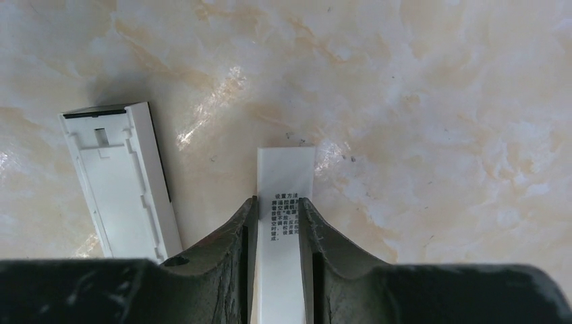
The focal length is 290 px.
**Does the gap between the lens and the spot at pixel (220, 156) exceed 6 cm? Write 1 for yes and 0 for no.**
1

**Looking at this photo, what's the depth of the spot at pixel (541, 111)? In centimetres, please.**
14.7

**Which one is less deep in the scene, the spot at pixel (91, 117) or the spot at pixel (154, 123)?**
spot at pixel (91, 117)

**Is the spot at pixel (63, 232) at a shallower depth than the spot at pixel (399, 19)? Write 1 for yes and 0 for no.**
0

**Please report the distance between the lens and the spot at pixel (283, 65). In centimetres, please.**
13.4

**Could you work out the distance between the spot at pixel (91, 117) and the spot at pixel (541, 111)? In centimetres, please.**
21.1

